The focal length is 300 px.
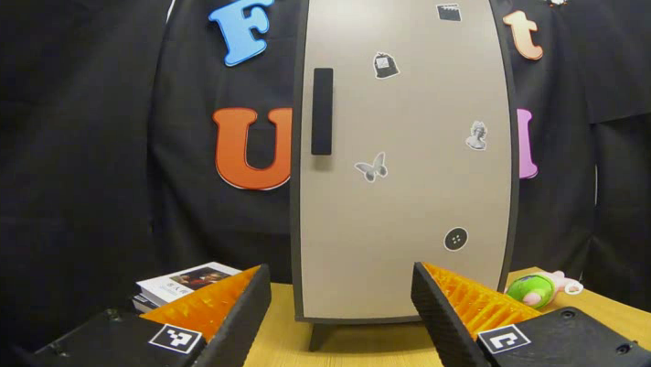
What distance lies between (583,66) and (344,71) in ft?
3.873

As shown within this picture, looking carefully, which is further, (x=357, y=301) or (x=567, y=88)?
(x=567, y=88)

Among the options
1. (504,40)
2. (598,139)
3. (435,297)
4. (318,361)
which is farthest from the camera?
(598,139)

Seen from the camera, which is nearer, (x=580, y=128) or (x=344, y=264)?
(x=344, y=264)

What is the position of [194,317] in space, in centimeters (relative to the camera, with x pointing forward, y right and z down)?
(9.8, -5.2, 6.2)

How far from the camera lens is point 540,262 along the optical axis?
90.3cm

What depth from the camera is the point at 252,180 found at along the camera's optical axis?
2.910ft

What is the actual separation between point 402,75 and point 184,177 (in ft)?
2.555

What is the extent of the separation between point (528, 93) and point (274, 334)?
1.219 m

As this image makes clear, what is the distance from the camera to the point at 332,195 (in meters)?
0.441

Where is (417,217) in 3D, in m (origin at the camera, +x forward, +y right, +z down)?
(0.435, 0.140, 0.062)

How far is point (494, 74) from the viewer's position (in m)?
0.404

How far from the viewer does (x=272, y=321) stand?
2.099 feet

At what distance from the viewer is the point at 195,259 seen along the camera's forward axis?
36.92 inches

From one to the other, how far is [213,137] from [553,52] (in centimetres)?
141.6

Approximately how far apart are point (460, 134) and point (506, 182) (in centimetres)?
12.4

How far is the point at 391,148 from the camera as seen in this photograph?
0.429 metres

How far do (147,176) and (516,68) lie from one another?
4.741 ft

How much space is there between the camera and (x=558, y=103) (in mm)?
858

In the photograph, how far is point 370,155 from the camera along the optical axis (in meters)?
0.432

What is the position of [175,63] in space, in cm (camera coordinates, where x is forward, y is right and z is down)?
(87.6, -55.9, -46.3)

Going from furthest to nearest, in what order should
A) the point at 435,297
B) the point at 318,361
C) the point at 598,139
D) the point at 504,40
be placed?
the point at 598,139 → the point at 318,361 → the point at 504,40 → the point at 435,297

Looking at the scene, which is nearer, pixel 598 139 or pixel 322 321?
pixel 322 321
